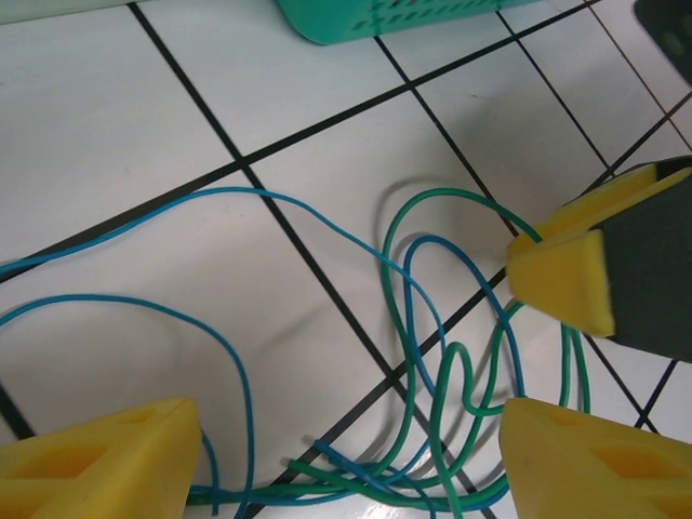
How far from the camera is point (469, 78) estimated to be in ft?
0.756

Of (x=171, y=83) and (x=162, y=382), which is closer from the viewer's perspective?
(x=162, y=382)

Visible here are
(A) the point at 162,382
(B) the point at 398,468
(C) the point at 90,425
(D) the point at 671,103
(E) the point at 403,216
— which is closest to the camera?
(C) the point at 90,425

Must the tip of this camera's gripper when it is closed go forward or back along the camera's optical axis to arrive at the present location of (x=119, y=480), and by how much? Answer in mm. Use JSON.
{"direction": "back", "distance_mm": 30}

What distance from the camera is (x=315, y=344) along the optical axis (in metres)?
0.154

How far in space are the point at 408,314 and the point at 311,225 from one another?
0.051 meters

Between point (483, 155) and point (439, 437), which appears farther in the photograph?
point (483, 155)

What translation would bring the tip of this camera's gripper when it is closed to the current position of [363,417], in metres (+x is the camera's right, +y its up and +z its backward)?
(0.006, -0.022, -0.059)

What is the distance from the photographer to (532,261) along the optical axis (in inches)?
5.76

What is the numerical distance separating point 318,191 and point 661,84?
0.304 m

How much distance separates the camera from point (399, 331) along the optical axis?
0.547 ft

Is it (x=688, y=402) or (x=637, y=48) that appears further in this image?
(x=637, y=48)

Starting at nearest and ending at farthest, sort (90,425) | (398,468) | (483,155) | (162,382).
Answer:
1. (90,425)
2. (162,382)
3. (398,468)
4. (483,155)

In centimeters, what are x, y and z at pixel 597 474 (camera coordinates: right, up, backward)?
(3.7, -3.1, -6.2)

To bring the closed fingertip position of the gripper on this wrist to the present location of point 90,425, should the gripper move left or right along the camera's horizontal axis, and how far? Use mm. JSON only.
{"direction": "left", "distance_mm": 48}

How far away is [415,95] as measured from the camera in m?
0.211

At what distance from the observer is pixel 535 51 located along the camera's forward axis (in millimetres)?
263

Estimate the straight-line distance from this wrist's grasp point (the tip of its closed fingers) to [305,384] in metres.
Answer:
0.057

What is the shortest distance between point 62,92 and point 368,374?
145 millimetres

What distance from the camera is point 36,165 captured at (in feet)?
0.442

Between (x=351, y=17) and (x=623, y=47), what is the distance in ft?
0.819

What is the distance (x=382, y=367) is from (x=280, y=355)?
0.130 feet

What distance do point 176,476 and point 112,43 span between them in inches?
5.96

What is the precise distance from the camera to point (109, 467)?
64 mm

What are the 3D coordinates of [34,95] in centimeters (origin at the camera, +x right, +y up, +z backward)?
(-10.3, 5.5, -14.0)

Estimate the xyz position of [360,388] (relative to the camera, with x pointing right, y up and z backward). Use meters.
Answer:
(0.006, -0.046, -0.156)

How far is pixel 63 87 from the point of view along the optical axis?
14.5 centimetres
